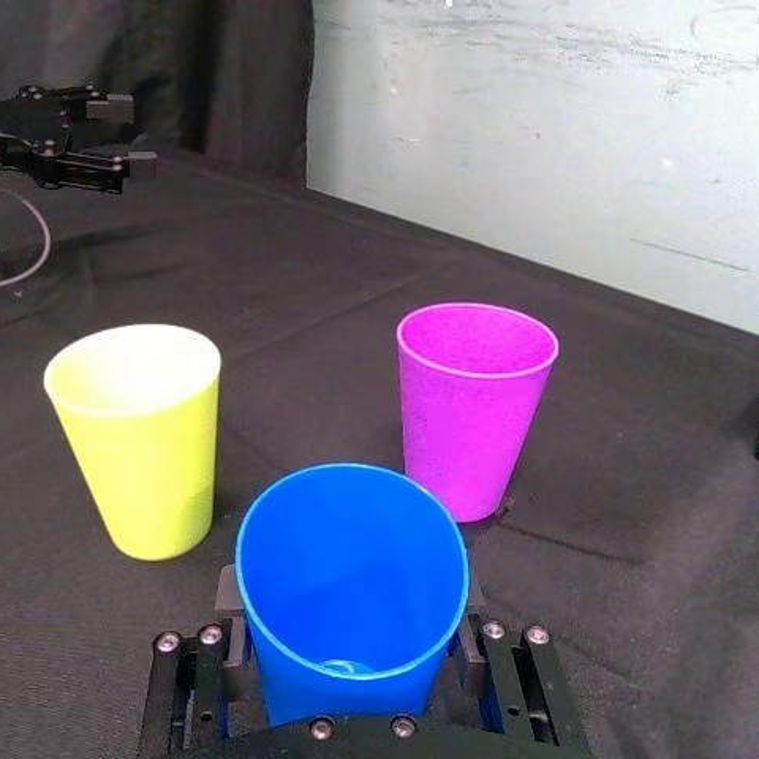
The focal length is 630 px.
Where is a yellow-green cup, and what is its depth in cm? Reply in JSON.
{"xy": [135, 435], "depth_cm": 20.9}
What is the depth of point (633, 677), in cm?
21.6
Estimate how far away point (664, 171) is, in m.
0.66
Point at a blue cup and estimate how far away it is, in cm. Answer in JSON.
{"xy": [351, 593], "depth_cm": 18.7}
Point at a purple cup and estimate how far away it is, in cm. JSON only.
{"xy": [476, 402], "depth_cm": 23.0}
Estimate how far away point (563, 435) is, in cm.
32.9
